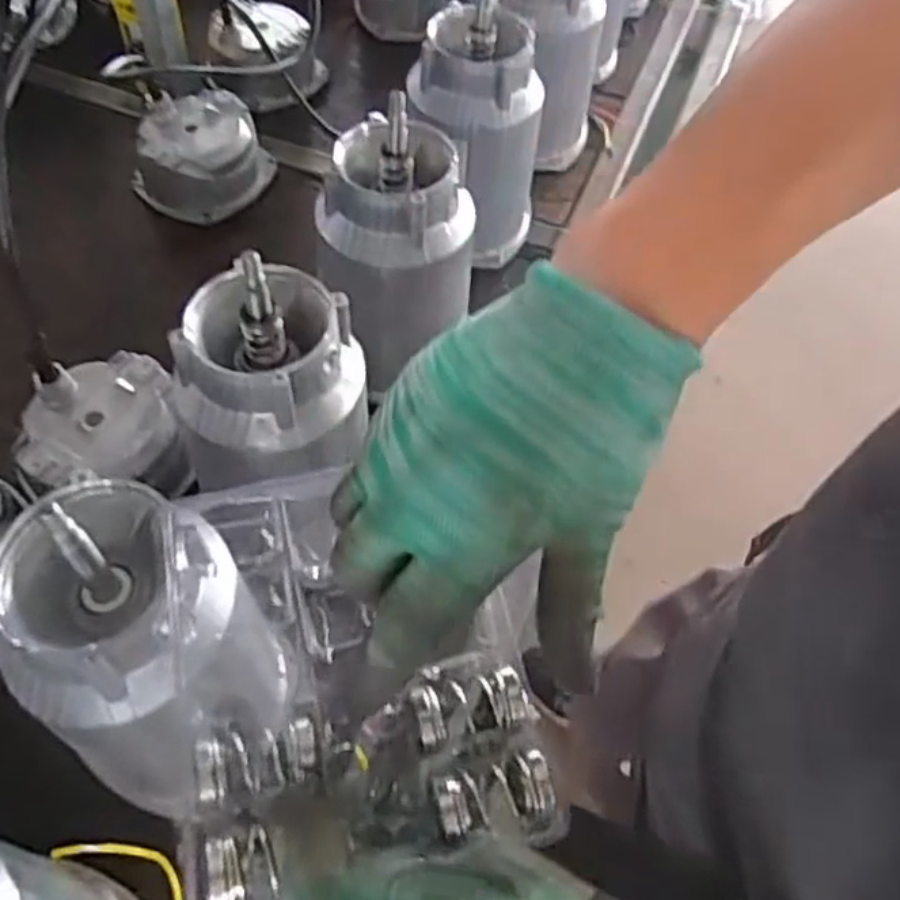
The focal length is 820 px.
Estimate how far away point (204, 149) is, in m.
0.803
